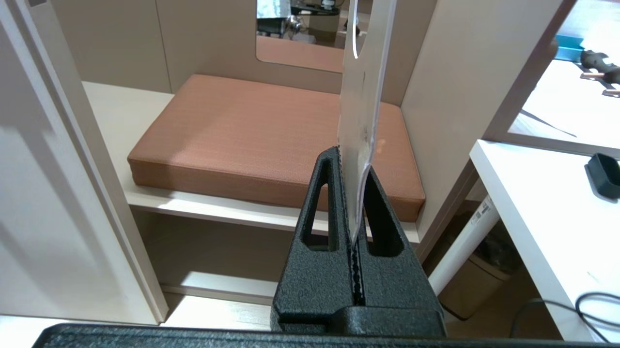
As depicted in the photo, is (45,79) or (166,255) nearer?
(45,79)

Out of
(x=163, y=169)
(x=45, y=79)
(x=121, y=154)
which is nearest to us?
(x=45, y=79)

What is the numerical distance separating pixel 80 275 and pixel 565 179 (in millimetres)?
1011

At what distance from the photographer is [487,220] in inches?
21.83

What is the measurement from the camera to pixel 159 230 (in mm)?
1077

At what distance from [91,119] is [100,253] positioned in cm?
33.1

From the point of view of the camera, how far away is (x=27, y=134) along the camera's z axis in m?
0.474

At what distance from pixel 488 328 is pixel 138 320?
3.667 feet

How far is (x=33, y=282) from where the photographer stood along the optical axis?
2.509 ft

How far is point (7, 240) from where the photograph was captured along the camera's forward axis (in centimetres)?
65.1

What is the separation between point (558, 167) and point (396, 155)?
0.367m

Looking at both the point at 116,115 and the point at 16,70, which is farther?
the point at 116,115

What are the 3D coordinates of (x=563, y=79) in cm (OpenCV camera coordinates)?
(60.3, -23.6, 73.6)

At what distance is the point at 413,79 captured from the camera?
0.938m

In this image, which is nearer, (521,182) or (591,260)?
(591,260)

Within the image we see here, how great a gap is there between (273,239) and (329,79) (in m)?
0.585

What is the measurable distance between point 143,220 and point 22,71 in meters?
0.664

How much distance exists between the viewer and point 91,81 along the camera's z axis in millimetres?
1060

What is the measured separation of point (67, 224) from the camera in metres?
0.614

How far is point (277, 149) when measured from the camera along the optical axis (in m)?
0.772

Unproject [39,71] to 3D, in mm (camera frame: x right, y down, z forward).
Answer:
(-360, -141, 407)

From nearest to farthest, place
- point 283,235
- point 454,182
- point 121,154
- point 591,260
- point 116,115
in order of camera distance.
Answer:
1. point 591,260
2. point 454,182
3. point 121,154
4. point 116,115
5. point 283,235

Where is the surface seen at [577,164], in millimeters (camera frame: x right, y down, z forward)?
(443, -22, 512)
